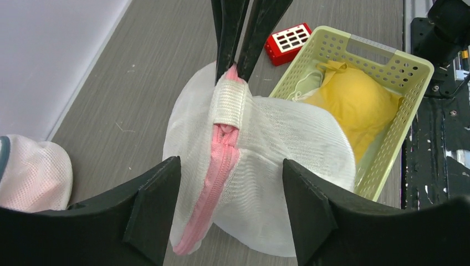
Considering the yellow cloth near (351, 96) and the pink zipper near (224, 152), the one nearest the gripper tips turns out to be the pink zipper.
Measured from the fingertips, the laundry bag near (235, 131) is 3.8 cm away.
